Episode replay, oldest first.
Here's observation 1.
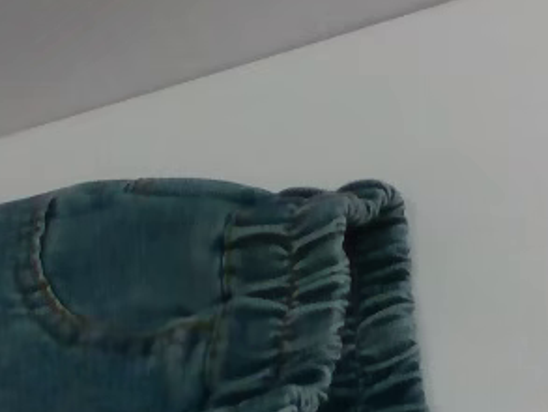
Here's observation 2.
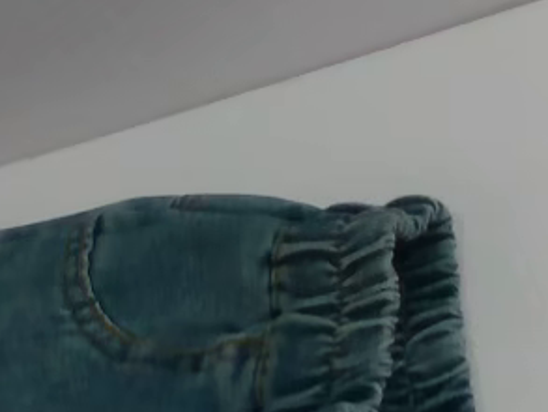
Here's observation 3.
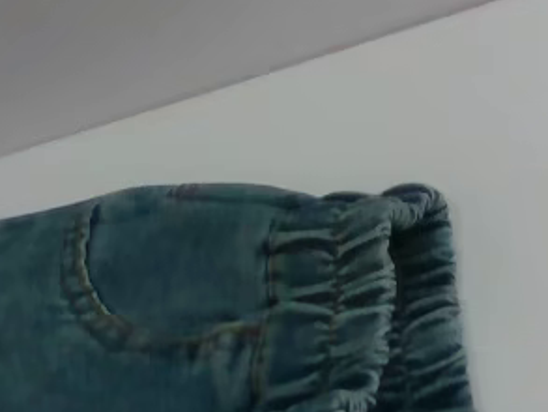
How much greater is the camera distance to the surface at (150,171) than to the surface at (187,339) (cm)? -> 7.8 cm
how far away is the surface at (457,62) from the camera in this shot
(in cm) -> 39.9 cm
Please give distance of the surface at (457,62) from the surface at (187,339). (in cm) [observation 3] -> 13.8 cm
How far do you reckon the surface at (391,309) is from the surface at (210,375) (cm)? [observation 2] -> 5.9 cm
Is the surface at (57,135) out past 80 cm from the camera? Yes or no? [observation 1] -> no
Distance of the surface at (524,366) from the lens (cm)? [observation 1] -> 30.1 cm
